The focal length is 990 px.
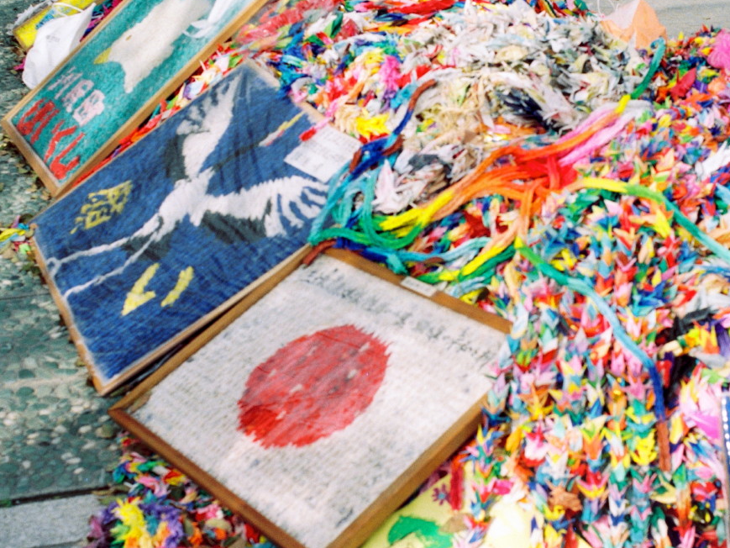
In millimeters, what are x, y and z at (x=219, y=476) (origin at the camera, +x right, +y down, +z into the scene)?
(-399, 561, 2783)

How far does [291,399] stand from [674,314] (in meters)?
1.11

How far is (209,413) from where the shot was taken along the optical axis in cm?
297

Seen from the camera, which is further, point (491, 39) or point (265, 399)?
point (491, 39)

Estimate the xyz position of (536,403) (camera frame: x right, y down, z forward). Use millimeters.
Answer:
(460, 346, 2629)

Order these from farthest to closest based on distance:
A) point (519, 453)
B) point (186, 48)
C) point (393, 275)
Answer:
point (186, 48) > point (393, 275) > point (519, 453)

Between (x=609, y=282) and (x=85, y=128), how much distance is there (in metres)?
2.99

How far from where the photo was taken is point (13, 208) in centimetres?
467

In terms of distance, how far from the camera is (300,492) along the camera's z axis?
2.64m

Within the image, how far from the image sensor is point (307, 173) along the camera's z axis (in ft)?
11.9

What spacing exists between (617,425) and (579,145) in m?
1.06

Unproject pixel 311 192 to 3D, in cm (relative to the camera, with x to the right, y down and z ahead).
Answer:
(-19, -29, 356)

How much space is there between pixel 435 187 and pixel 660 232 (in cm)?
83

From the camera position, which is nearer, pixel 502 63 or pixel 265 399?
pixel 265 399

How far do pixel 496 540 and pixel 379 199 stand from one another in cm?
126

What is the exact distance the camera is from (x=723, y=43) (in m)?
3.82

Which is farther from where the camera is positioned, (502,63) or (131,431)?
(502,63)

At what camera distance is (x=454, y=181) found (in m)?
3.31

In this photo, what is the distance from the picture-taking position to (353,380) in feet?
9.49

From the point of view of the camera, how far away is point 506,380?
8.94 feet

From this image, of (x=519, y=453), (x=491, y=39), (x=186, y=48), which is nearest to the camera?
(x=519, y=453)

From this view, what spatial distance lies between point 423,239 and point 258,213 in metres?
0.70

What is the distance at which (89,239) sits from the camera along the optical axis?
3.95 meters
